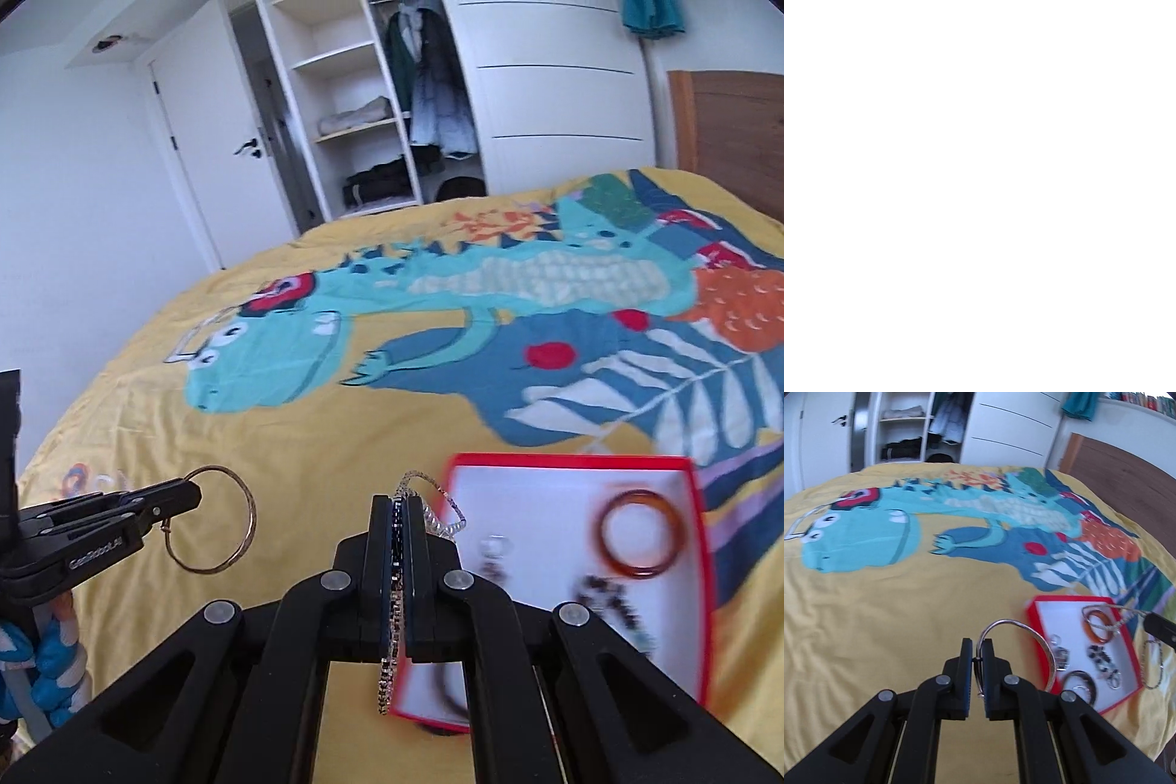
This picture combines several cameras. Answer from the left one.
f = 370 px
Need to know the nearer one: the box seen at (568, 463) or the open wardrobe seen at (364, 121). the box
Tell me how far it is between the open wardrobe seen at (364, 121) and the spot at (618, 373). around 1.456 m
If I'm looking through this camera, how far away is the spot at (349, 450)? around 0.378 m
Is the spot at (447, 337) farther from the camera than the spot at (618, 373)? Answer yes or no. yes
What depth does the camera see the spot at (366, 559) at? around 0.089 m
Calculate the distance from the box seen at (568, 463) to the spot at (343, 522). around 0.198 m
